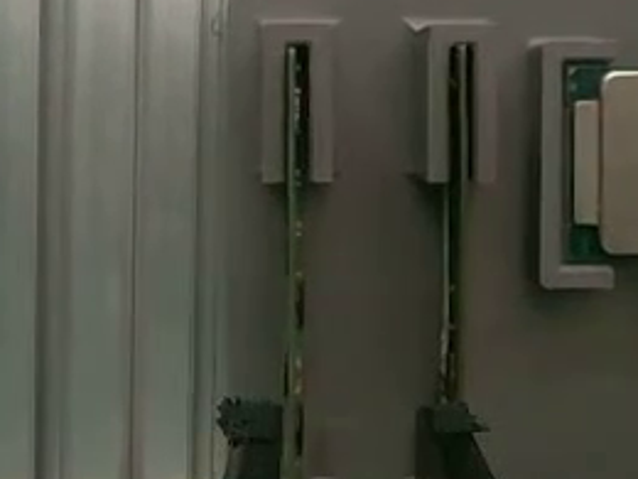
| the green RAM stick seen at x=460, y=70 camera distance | 20.9 cm |
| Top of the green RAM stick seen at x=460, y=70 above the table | 3.6 cm |
